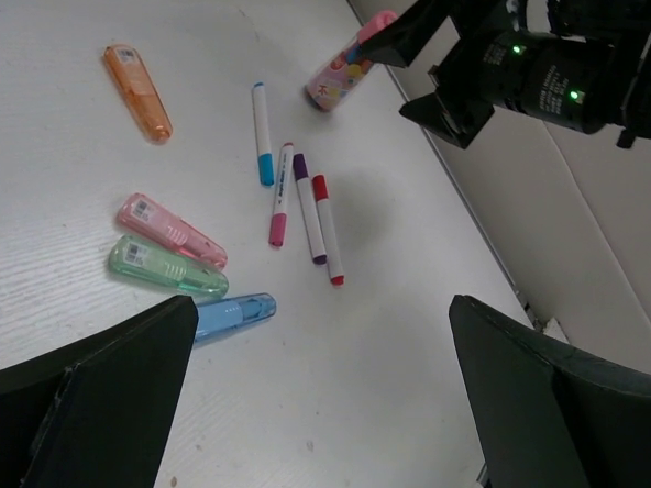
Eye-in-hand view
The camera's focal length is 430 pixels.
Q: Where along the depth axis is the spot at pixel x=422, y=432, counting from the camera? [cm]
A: I'd say 42 cm.
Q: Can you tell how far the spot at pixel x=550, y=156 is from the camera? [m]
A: Close to 0.66 m.
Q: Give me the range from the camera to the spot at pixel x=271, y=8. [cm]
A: 55 cm.
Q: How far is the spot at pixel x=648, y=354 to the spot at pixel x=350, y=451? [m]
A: 0.58 m
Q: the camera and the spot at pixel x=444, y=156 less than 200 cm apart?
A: yes
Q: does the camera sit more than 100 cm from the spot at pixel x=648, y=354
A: no
